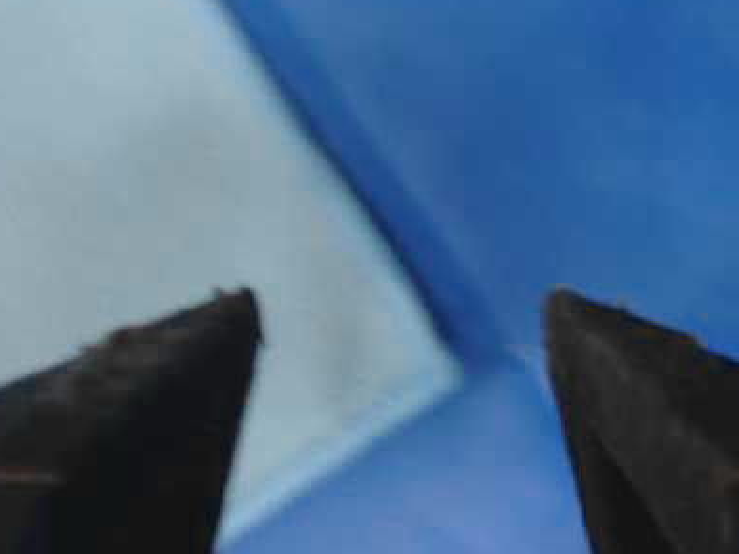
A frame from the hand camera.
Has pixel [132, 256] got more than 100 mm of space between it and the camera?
yes

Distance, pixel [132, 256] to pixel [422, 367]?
62 mm

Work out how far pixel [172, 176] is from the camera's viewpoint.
Estimated at 254 mm.

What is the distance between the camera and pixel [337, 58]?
About 255 mm from the camera.

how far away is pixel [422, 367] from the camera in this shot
That's 252 mm.

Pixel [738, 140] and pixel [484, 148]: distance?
~51 mm

